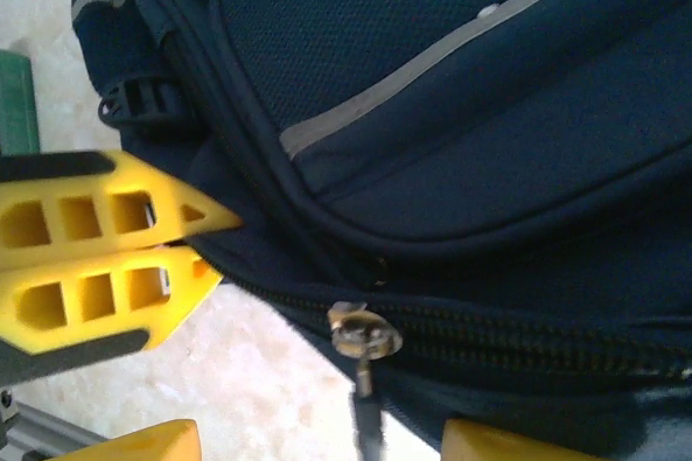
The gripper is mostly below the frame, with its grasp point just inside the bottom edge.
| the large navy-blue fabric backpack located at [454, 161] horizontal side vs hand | right |
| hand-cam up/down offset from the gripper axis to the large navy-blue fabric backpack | 48 mm up |
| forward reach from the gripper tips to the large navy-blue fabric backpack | 40 mm |
